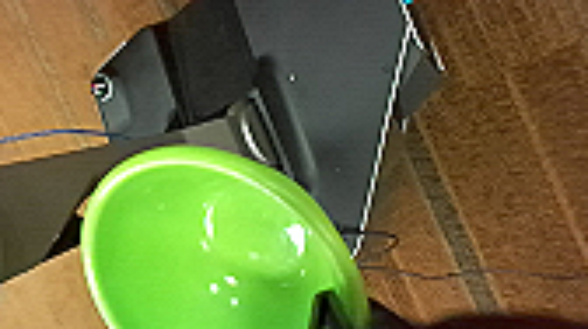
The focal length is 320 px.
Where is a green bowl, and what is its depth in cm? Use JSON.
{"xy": [222, 250], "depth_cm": 16.6}
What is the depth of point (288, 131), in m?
0.47
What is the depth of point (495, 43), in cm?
61.3
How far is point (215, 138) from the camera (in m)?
0.40
